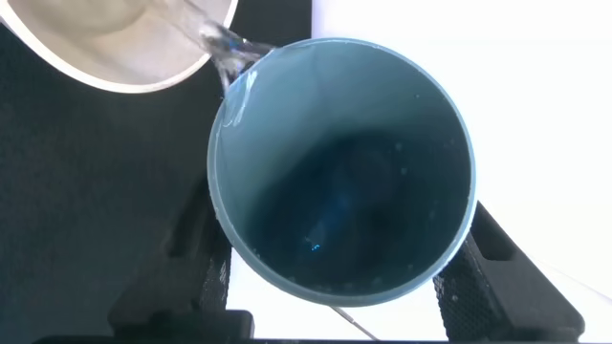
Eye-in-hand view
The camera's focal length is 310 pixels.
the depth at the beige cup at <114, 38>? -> In camera coordinates, the beige cup at <114, 38> has a depth of 13.9 centimeters.
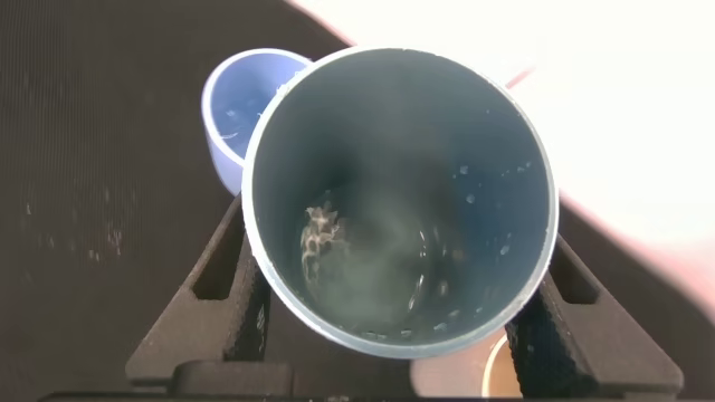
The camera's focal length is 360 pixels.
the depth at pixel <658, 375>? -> In camera coordinates, pixel <658, 375> has a depth of 7.0 centimeters.
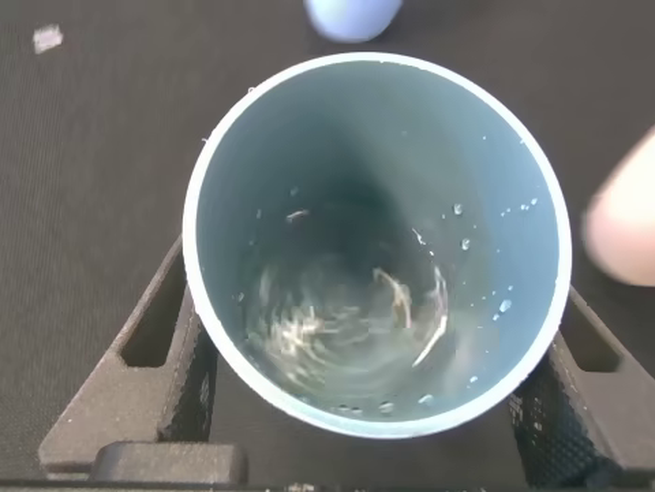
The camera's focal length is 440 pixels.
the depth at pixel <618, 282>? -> In camera coordinates, pixel <618, 282> has a depth of 23.2 centimeters.
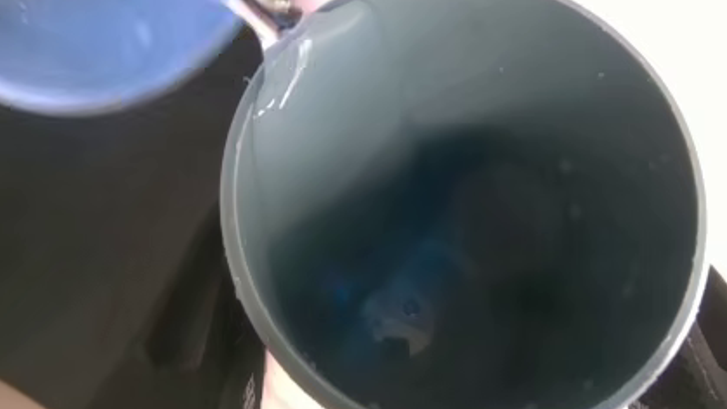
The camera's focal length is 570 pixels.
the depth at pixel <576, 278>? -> In camera coordinates, pixel <576, 278> has a depth of 10.7 centimeters.
